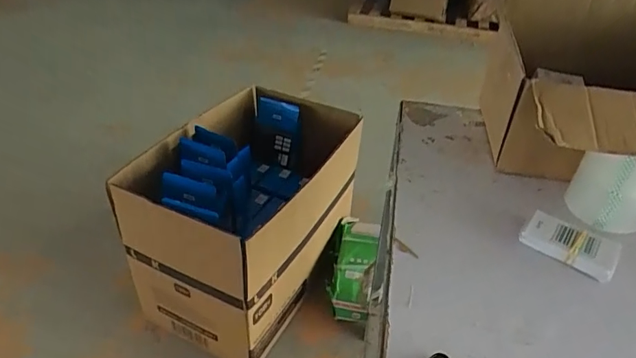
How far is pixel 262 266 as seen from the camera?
1.061 m

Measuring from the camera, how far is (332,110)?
1.482 metres

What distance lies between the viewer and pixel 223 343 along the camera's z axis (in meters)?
1.226

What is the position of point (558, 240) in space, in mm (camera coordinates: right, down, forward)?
(318, 81, 611)

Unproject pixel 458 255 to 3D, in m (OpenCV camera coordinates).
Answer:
(0.182, 0.100, 0.600)

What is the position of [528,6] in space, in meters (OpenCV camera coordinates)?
(0.387, -0.317, 0.857)

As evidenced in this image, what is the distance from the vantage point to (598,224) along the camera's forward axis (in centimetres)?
66.2

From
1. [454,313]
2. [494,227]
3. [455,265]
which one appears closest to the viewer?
[454,313]

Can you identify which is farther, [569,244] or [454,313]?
[569,244]

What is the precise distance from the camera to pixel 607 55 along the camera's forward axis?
92.8 centimetres

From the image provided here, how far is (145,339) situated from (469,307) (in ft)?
3.738

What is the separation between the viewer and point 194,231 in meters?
1.007

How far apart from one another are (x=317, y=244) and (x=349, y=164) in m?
0.270

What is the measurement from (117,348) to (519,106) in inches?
52.25

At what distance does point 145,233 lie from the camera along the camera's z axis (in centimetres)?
112.1

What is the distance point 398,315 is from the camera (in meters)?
0.514

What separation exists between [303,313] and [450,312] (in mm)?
1042

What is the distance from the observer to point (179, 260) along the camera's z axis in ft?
3.627

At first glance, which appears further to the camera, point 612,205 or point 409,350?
point 612,205

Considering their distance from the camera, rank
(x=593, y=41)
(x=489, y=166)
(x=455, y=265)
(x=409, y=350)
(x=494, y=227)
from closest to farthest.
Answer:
(x=409, y=350)
(x=455, y=265)
(x=494, y=227)
(x=489, y=166)
(x=593, y=41)

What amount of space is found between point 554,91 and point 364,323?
95.1 cm

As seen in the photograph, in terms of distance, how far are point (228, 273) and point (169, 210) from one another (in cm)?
18.8

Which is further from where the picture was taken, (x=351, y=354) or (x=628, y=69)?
(x=351, y=354)
